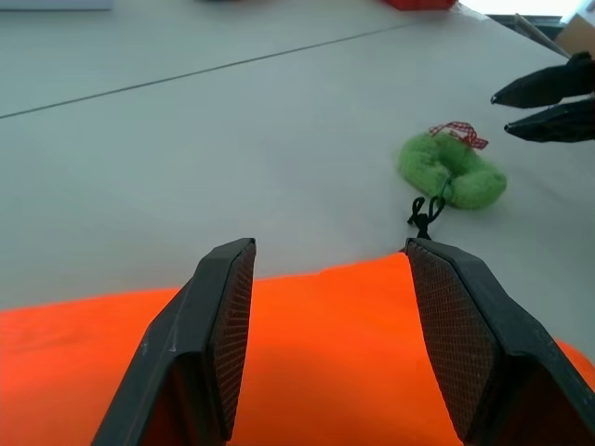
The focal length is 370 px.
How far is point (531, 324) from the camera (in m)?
0.06
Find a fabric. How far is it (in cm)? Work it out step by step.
Location: (429, 160)
Endpoints: (410, 140), (489, 204)
Apparent size = sqrt((489 - 410)^2 + (204 - 140)^2) = 102 px
Real size ≈ 7.0 cm
Distance = focal length * real size / apparent size = 370 * 7.0 / 102 = 25.4 cm
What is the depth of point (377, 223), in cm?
22.2
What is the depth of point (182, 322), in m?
0.06
